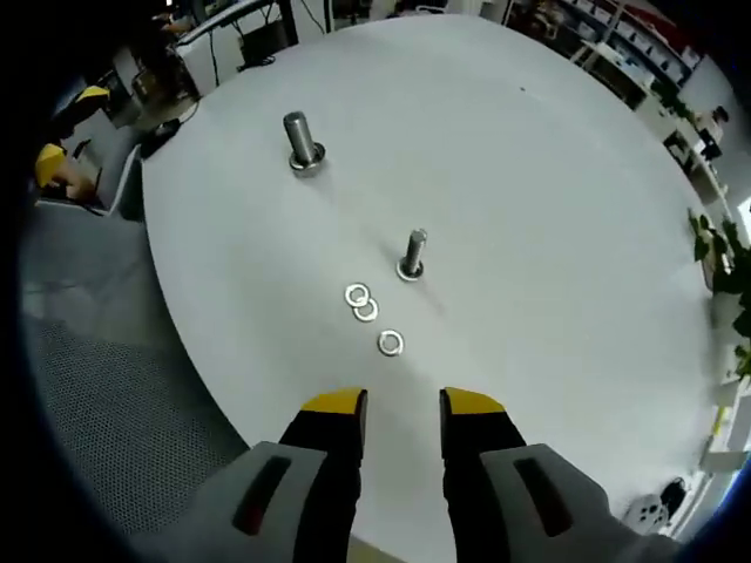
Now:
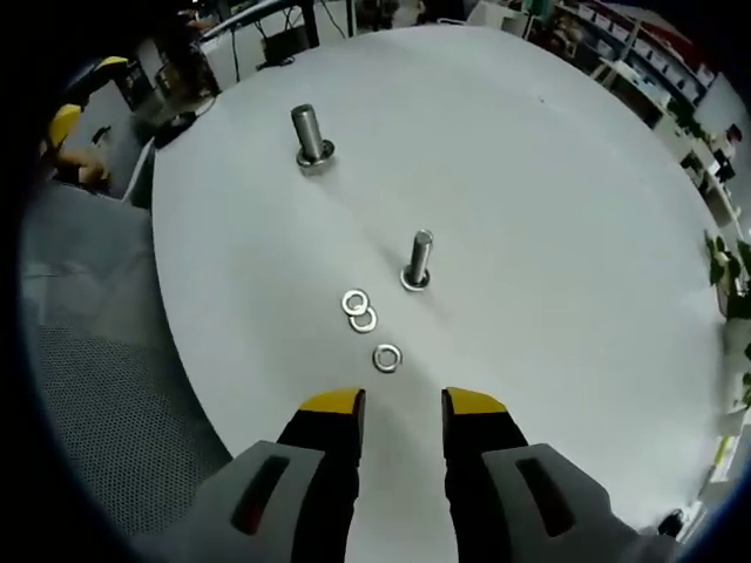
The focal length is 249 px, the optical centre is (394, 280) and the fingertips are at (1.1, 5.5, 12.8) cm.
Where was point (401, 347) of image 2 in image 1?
[402, 333]
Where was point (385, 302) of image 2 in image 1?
[384, 292]
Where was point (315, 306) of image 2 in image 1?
[319, 301]
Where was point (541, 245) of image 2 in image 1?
[525, 234]
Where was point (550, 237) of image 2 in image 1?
[534, 226]
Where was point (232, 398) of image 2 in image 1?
[242, 390]
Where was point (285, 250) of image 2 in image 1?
[285, 251]
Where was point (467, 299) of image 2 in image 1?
[459, 286]
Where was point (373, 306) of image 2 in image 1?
[374, 297]
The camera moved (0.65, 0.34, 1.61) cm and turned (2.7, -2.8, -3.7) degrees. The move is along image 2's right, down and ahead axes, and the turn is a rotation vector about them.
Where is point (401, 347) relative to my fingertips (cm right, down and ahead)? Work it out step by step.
Same point in image 1: (402, 333)
Lens distortion: small
Corrected for the turn = (402, 333) rotated by (-2.7, 2.8, 3.7) degrees = (410, 346)
Parallax in x = 410 - 401 = 9 px, too small to triangulate
Depth: about 15.8 cm
Right of the camera = (x - centre x) * depth / focal length = (401 - 394) * 15.8 / 249 = 0.4 cm
Down from the camera = (y - centre y) * depth / focal length = (347 - 280) * 15.8 / 249 = 4.3 cm
Offset = (right, down, depth) - fingertips = (0.4, 4.3, 15.8) - (1.1, 5.5, 12.8) = (-0.7, -1.2, 3.0) cm
Is that point where the fingertips would close? no
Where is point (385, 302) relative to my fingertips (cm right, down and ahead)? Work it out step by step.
Same point in image 1: (384, 292)
Lens distortion: small
Corrected for the turn = (384, 292) rotated by (-2.7, 2.8, 3.7) degrees = (395, 303)
Parallax in x = 395 - 385 = 10 px
Pixels from centre = 395 - 394 = 1 px
Depth = (focal length * move right - pixels from centre * move ahead) / parallax = (249 * 0.65 - 1 * 1.61) / 10 = (161.85 - 1.61) / 10 = 160.24 / 10 = 16.0 cm
Right of the camera = (x - centre x) * depth / focal length = (385 - 394) * 16.0 / 249 = -0.6 cm
Down from the camera = (y - centre y) * depth / focal length = (302 - 280) * 16.0 / 249 = 1.4 cm
Offset = (right, down, depth) - fingertips = (-0.6, 1.4, 16.0) - (1.1, 5.5, 12.8) = (-1.7, -4.1, 3.2) cm
Is that point where the fingertips would close? no
